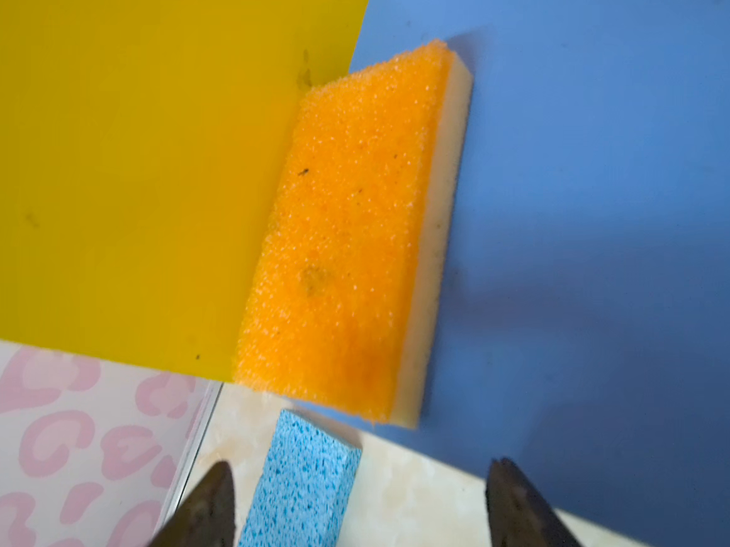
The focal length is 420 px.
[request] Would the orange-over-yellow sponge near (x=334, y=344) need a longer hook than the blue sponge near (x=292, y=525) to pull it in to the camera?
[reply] no
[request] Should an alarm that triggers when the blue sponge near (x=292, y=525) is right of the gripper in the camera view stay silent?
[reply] yes
